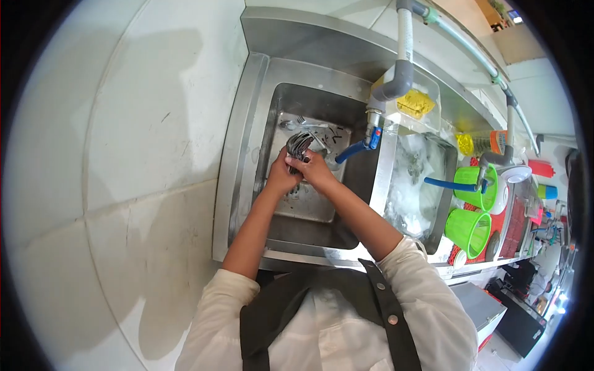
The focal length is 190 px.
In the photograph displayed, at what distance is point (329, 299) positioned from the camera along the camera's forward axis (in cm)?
22.4

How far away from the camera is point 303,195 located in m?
0.738

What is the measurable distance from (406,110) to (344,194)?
0.251 m

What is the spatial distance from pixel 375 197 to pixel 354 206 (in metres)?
0.171

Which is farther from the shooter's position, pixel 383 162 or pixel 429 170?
pixel 429 170

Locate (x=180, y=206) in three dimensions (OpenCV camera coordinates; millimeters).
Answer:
(-175, 9, 254)

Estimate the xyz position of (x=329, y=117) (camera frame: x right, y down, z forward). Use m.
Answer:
(0.141, -0.329, 0.690)

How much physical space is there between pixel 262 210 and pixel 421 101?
0.430 m

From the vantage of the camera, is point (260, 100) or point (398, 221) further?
point (398, 221)

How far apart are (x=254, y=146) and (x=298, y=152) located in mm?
112

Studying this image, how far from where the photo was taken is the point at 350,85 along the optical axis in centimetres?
42.3

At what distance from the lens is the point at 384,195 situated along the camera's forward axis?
0.482 m

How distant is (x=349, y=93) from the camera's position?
0.423m

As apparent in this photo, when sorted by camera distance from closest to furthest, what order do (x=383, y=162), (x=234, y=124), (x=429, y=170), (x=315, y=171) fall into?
(x=315, y=171)
(x=234, y=124)
(x=383, y=162)
(x=429, y=170)

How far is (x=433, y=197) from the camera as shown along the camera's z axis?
56.7 centimetres

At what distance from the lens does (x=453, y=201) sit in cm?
51.4

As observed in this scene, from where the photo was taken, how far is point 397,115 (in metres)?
0.426

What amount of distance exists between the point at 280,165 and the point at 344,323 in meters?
0.332

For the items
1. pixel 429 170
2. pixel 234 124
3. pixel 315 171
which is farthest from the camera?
pixel 429 170

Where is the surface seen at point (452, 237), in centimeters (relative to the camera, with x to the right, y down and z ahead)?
(57.7, 13.1, 50.3)

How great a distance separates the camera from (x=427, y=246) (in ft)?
1.914

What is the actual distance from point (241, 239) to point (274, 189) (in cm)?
12.3
